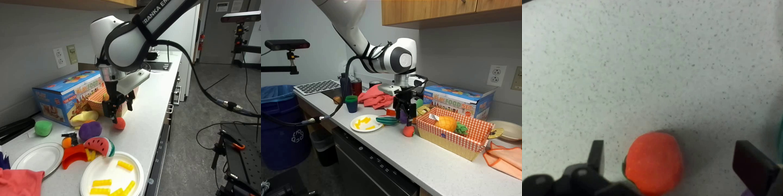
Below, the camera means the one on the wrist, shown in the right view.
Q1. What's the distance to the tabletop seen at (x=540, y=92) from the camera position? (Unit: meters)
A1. 0.239 m

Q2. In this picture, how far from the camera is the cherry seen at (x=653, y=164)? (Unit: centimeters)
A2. 20.0 cm

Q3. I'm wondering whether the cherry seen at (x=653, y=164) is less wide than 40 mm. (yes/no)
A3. no

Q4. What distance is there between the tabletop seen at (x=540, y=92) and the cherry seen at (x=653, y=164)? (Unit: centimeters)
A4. 13.1 cm

